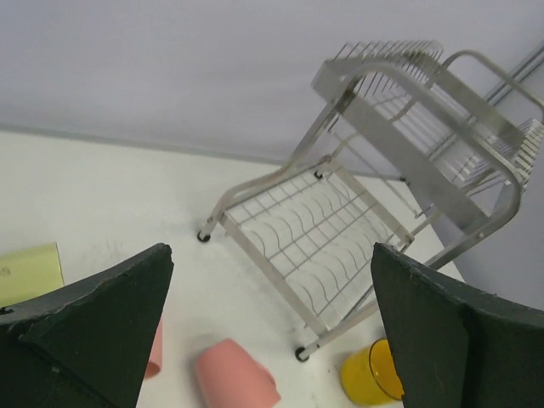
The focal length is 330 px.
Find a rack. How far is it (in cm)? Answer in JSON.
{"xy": [307, 221], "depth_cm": 71.6}
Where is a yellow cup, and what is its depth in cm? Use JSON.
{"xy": [371, 382], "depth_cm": 48.3}
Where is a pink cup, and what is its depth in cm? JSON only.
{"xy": [233, 382], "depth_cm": 40.5}
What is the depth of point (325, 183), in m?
0.807
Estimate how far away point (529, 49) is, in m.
0.772
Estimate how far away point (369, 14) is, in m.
0.598
